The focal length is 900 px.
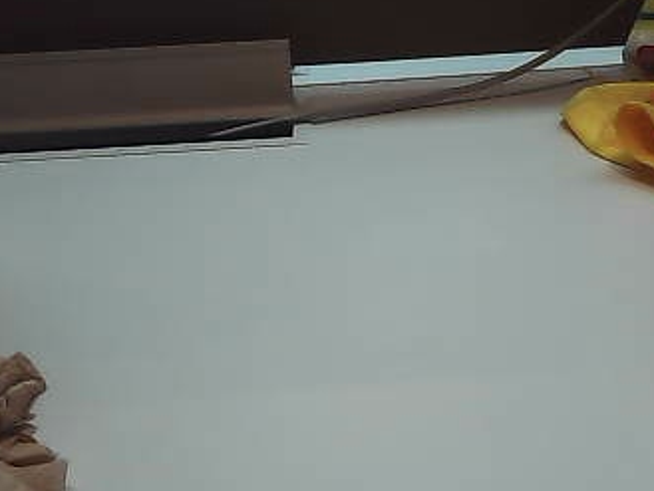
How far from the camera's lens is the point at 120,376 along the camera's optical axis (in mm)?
429

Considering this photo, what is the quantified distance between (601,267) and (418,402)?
0.157 m

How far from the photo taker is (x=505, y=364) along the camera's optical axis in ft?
1.357

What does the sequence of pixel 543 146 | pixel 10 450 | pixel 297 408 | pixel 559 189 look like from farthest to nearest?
pixel 543 146 → pixel 559 189 → pixel 297 408 → pixel 10 450

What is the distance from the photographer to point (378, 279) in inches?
19.54

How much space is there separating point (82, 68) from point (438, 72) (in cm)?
31.2

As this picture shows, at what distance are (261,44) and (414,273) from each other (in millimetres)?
344

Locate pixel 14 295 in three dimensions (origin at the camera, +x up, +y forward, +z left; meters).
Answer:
(-0.027, 0.509, 0.171)

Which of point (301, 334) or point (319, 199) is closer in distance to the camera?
point (301, 334)

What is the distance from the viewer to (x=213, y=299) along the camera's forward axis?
0.491m

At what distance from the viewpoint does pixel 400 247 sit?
53.0 centimetres

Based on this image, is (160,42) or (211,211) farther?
(160,42)

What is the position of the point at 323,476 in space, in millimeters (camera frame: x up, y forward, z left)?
(-91, 355, 1)

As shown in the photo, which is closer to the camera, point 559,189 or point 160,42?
point 559,189

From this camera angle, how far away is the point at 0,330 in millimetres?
476

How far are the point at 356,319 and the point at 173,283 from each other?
0.114 metres

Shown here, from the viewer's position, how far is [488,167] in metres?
0.633

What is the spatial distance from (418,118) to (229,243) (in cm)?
25.1

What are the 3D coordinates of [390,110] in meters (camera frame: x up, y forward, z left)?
(0.114, 0.763, -0.054)

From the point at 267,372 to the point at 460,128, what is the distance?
351 millimetres

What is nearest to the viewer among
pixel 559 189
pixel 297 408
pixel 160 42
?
pixel 297 408

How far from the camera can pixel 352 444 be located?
1.220ft

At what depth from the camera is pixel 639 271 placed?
19.08 inches
